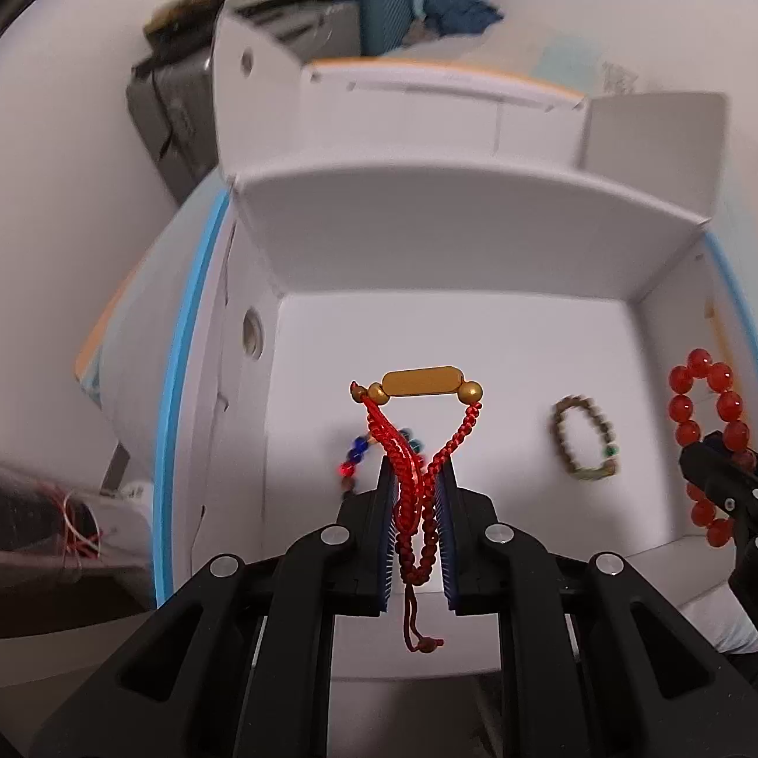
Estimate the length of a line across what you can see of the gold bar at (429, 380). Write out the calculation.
True span ≈ 2.8 cm
Endpoints: (382, 385), (463, 378)
Span in the image = √((463 - 382)² + (385 - 378)²) = 81 px
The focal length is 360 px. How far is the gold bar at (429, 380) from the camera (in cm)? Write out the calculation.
Depth = focal length · true span / span in the image = 360 · 2.8 / 81 = 12.4 cm
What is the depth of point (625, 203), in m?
0.18
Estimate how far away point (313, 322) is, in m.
0.27
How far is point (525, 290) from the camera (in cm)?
28.1
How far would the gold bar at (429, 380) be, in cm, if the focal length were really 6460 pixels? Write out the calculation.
Depth = focal length · true span / span in the image = 6460 · 2.8 / 81 = 223.3 cm
